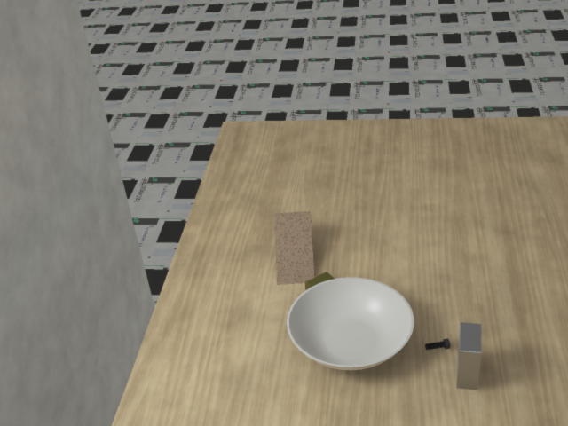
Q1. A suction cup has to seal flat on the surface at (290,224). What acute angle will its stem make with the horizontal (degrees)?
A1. Around 62°

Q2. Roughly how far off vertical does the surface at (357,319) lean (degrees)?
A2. Around 86°

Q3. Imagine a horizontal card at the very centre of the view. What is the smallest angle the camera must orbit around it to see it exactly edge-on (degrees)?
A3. Around 36°

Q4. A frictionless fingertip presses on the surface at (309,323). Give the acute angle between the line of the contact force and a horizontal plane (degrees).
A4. Around 49°

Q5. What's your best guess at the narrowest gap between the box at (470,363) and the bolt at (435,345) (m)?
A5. Around 0.016 metres

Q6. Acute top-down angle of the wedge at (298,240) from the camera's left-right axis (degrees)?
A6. Around 90°

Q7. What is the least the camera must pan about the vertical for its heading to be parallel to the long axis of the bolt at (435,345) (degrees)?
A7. Around 86°

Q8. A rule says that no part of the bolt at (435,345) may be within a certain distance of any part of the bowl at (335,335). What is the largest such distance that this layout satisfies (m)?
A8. Around 0.028 metres

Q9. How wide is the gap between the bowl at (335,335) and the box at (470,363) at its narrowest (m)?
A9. Around 0.055 metres

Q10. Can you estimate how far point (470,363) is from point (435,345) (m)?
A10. Around 0.080 metres

